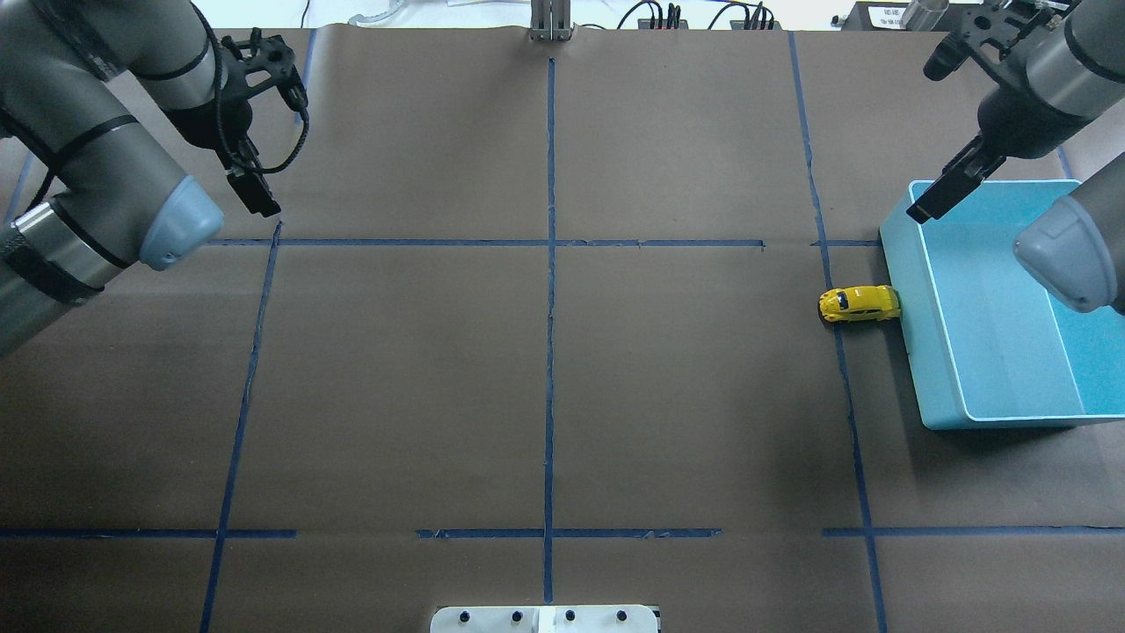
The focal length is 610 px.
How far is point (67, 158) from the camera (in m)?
0.468
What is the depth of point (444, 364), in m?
0.830
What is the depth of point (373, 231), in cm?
90.2
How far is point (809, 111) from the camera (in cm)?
98.5
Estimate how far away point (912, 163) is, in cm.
94.8
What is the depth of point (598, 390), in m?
0.822
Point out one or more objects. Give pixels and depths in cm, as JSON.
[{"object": "aluminium frame post", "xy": [550, 20], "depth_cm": 99.3}]
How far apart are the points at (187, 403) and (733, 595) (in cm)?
73.6
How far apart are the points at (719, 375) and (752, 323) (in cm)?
9.2
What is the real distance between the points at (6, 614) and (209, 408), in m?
0.304
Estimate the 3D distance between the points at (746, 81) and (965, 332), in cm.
50.6
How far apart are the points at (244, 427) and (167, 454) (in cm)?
10.0
